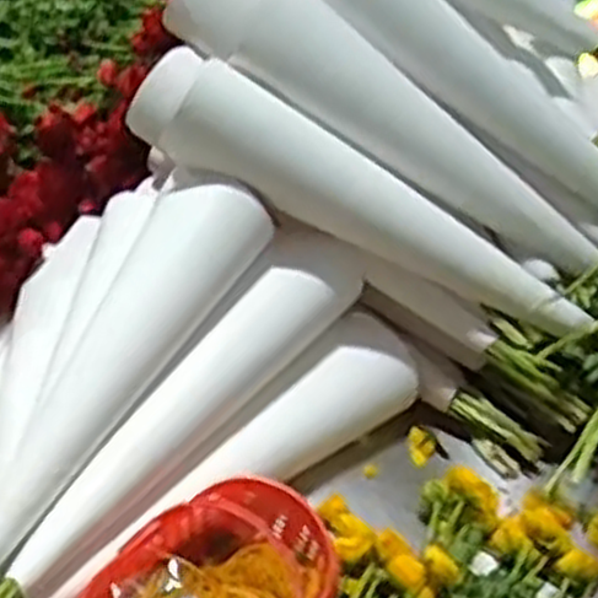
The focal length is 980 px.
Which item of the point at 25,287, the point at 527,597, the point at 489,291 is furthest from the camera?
the point at 25,287

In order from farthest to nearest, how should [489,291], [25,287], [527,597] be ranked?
[25,287] > [489,291] > [527,597]

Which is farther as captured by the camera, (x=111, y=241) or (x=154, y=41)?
(x=154, y=41)

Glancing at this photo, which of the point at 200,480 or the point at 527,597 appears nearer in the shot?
the point at 527,597

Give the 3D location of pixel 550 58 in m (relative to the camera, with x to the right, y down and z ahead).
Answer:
(0.268, -0.257, 1.063)

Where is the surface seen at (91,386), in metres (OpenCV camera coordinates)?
(-0.168, 0.071, 0.782)

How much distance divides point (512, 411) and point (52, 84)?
1.915ft

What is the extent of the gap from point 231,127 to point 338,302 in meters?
0.191

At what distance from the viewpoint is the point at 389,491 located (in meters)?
0.903

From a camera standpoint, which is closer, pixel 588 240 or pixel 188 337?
pixel 188 337

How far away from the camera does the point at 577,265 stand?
93.4cm

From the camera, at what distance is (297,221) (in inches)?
34.33

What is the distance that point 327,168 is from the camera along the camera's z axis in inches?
33.91

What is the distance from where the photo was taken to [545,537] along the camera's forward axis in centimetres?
82.8

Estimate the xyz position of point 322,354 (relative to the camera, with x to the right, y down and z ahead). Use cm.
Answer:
(2.1, 5.1, 91.0)

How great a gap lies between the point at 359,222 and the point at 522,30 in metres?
0.323

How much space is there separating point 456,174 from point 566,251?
13.0 cm

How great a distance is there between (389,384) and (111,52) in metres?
0.508

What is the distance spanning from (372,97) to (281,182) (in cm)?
11.7

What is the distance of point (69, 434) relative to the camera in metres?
0.766

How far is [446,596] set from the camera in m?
0.773

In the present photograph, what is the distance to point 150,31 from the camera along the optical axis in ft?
3.457

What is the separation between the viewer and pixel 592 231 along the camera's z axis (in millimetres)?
945
